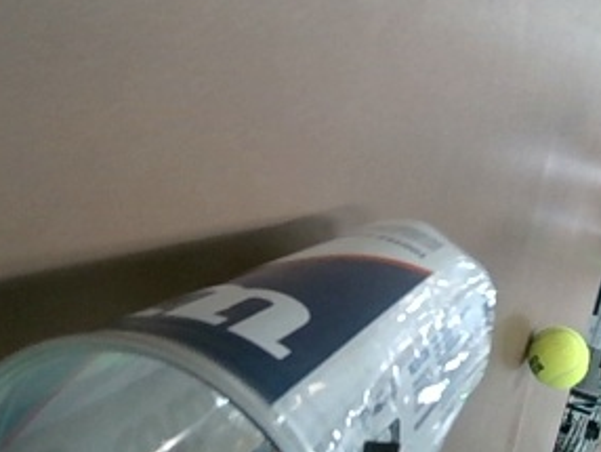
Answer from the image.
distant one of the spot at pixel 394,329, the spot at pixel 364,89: spot at pixel 364,89
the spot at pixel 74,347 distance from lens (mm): 149
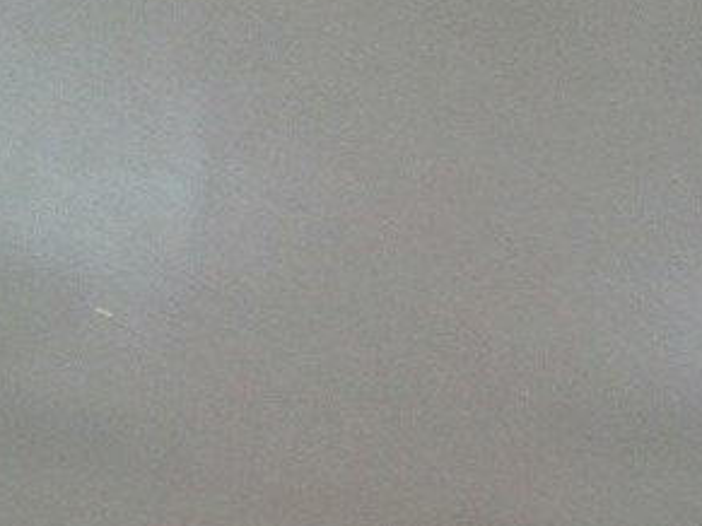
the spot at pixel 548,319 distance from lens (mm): 488
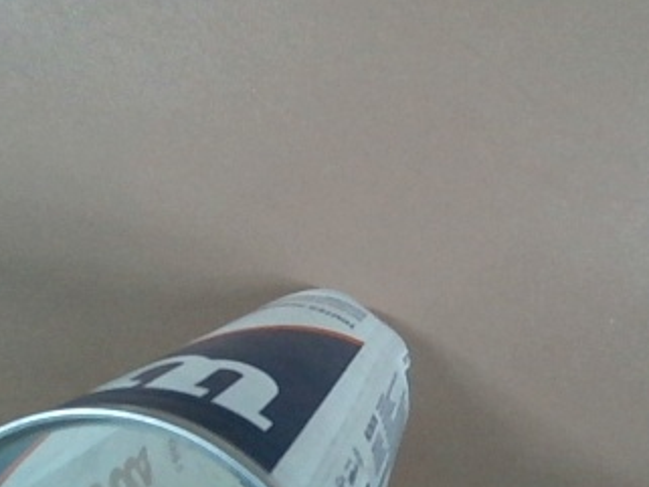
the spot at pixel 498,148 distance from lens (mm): 331
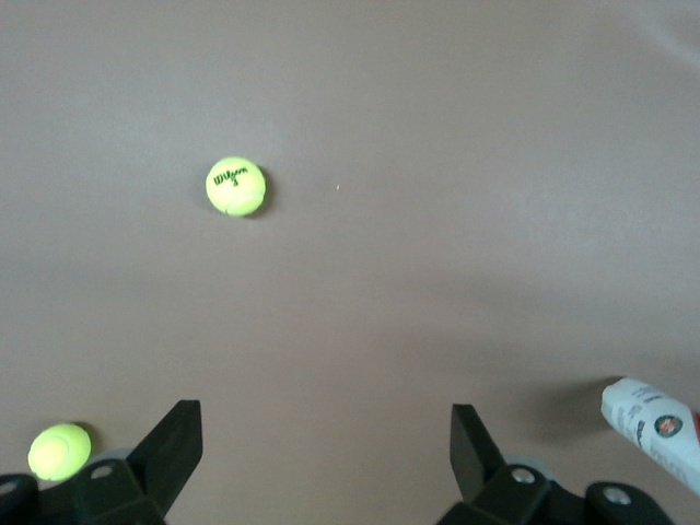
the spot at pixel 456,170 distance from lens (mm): 543
